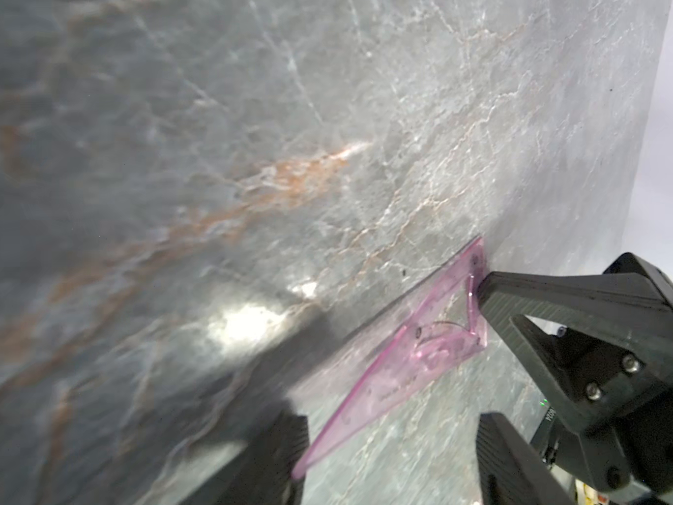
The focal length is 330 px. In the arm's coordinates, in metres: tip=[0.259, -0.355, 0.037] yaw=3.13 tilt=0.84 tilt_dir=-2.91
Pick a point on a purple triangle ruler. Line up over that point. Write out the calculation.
Purple triangle ruler: pixel (429, 346)
Going straight down, the gripper lands at: (341, 396)
Offset right in the picture ≈ 0.048 m
Offset up in the picture ≈ -0.004 m
Picture right, in the arm's axes = (cos(yaw), sin(yaw)) = (cos(3.13), sin(3.13)) = (-1.000, 0.012)
Picture up, in the arm's axes = (-sin(yaw), cos(yaw)) = (-0.012, -1.000)
Move = offset right * picture right + offset up * picture up = 0.048 * (-1.000, 0.012) + (-0.004) * (-0.012, -1.000) = (-0.048, 0.005) m
New position = tip + move = (0.259, -0.355) + (-0.048, 0.005) = (0.211, -0.350) m
Length of the move = sqrt((-0.048)^2 + 0.005^2) = 0.048 m
Lined up already (within 0.02 m)? 0.048 >= 0.02, so no
